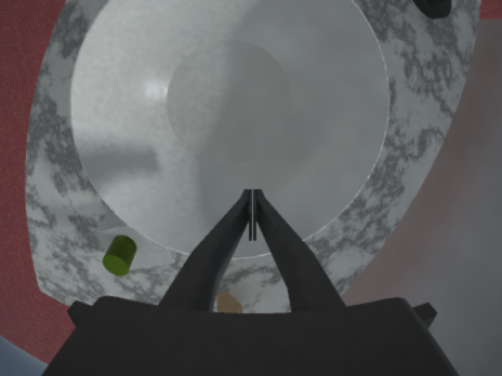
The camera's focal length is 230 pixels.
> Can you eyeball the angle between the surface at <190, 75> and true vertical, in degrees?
about 90 degrees
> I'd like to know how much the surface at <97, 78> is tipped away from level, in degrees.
about 72 degrees
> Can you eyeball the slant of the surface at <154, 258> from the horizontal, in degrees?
about 0 degrees
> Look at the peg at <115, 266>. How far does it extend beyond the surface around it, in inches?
about 1.3 inches
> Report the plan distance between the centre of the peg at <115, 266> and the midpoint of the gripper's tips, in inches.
about 5.9 inches
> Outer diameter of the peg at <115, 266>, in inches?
about 1.1 inches
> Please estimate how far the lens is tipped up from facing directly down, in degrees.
about 26 degrees
